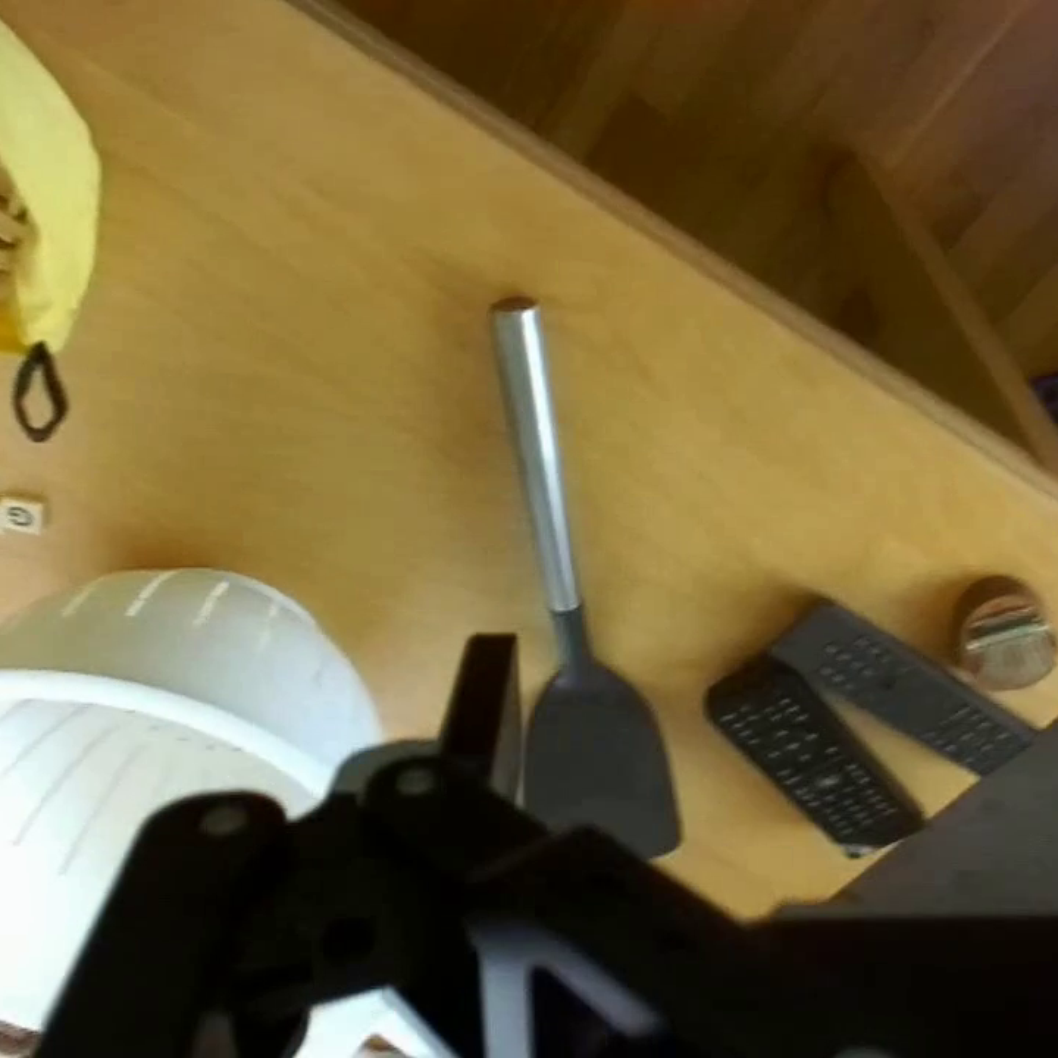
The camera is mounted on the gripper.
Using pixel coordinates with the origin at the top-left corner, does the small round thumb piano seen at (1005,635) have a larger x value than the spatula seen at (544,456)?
Yes
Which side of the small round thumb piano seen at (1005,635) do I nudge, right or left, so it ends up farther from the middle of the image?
Left
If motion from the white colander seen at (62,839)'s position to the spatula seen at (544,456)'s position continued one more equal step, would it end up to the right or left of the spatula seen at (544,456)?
Right
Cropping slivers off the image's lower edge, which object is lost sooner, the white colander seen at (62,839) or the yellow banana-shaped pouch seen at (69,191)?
The white colander
